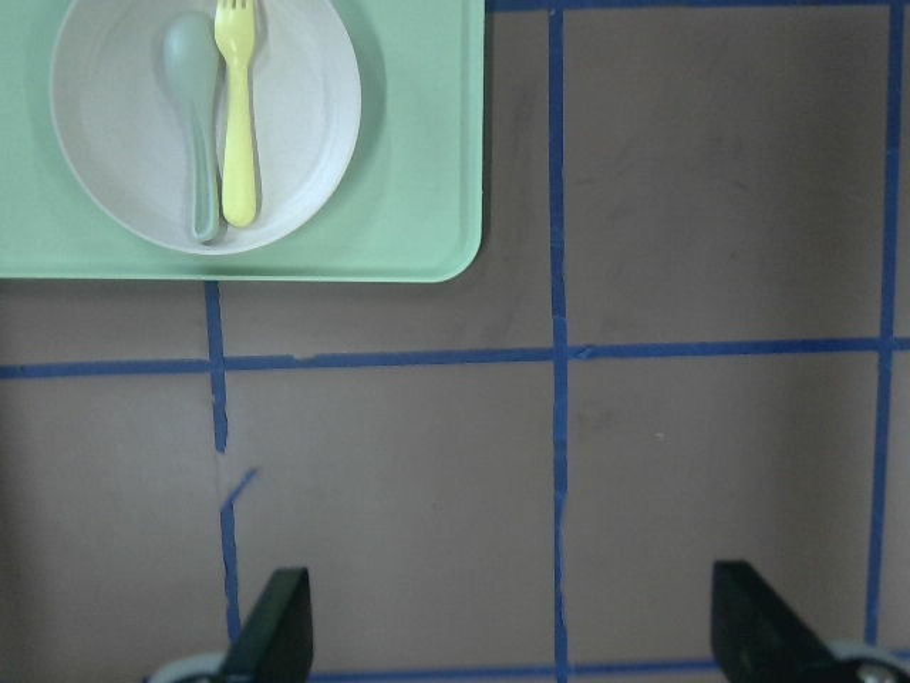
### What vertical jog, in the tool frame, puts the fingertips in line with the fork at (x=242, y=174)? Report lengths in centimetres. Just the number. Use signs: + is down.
-14.1

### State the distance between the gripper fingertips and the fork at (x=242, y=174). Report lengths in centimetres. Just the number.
36.6

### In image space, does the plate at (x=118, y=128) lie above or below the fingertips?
above

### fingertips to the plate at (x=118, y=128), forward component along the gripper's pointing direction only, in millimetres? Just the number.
305

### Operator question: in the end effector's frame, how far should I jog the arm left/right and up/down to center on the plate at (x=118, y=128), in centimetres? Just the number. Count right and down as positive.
(-24.6, -17.3)

